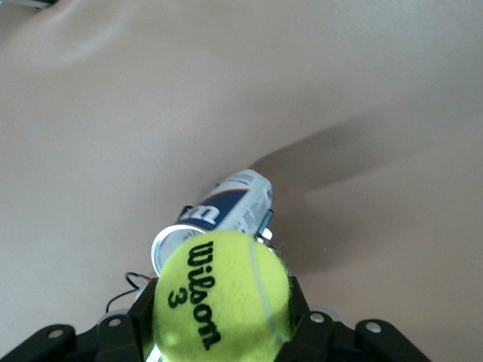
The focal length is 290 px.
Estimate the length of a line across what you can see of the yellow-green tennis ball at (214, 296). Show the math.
True size: about 5.6 cm
Opposite edges: (155, 296), (289, 296)
Size in pixels = 289 - 155 = 134 px
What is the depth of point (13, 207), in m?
0.632
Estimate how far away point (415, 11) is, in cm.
32.2
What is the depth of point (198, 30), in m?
0.389
